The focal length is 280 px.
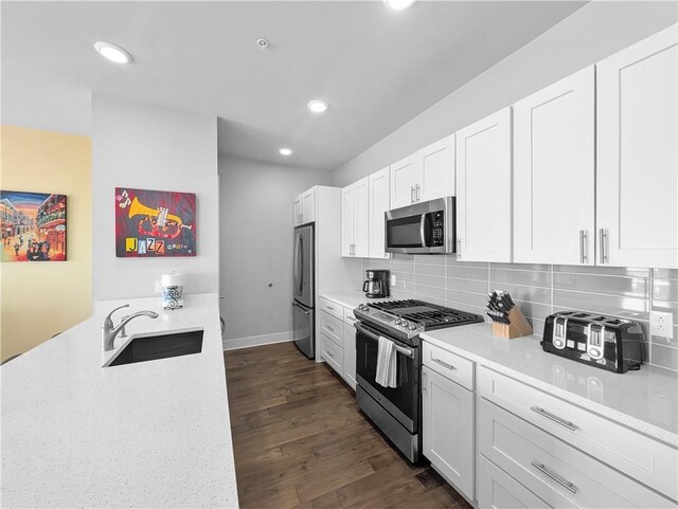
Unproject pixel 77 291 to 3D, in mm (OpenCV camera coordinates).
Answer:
(-2866, 407, 3047)

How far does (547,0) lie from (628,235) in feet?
4.39

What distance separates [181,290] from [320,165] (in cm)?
288

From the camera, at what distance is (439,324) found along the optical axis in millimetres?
1884

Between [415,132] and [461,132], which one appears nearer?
[461,132]

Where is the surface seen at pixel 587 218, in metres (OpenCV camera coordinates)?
(1.11, -0.16, 1.24)

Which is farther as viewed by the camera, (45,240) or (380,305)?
(45,240)

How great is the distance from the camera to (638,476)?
91 cm

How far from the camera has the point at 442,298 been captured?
247cm

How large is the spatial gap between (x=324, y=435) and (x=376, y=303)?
3.78 feet

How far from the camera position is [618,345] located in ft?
3.96

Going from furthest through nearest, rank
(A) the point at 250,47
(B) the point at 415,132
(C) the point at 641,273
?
(B) the point at 415,132 → (A) the point at 250,47 → (C) the point at 641,273

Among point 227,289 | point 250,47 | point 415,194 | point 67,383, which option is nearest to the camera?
point 67,383

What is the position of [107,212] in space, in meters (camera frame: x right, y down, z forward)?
(-1.99, -0.36, 2.39)

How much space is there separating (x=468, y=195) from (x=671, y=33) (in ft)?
3.19

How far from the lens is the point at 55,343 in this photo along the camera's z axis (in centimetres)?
144

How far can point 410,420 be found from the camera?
1.85 metres

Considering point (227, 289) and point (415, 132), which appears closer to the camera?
point (415, 132)

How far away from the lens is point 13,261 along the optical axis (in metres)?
2.85

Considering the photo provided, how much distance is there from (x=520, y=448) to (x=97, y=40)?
10.7 ft

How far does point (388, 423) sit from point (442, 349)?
0.82m

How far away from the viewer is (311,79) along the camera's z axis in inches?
85.7

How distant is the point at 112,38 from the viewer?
1742 mm
